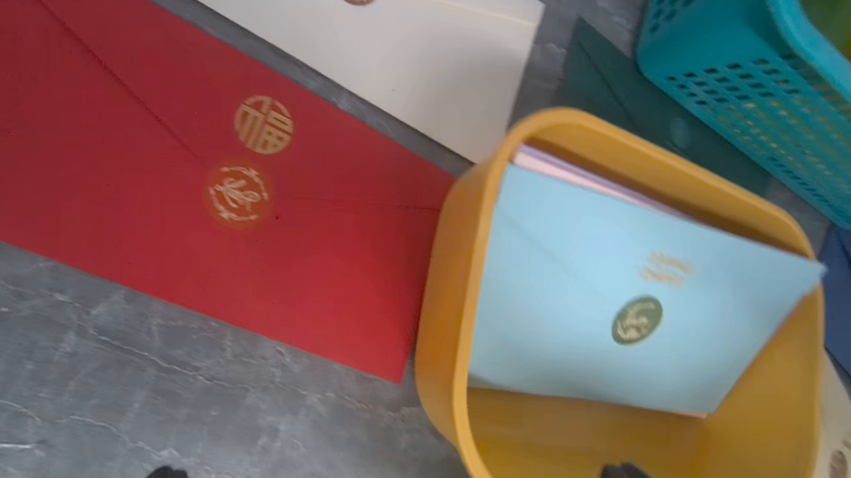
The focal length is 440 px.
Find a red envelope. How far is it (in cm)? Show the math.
Position in the image: (101, 139)
Opposite edges: (133, 288), (222, 42)
Size in the image = sqrt((222 - 133)^2 + (288 - 42)^2) = 262 px
Physical size ≈ 11.0 cm
Distance = focal length * physical size / size in the image = 440 * 11.0 / 262 = 18.5 cm
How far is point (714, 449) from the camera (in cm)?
27.9
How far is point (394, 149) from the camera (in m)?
0.23
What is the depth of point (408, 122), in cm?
23.8
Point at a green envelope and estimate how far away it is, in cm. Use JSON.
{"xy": [609, 87], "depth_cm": 29.3}
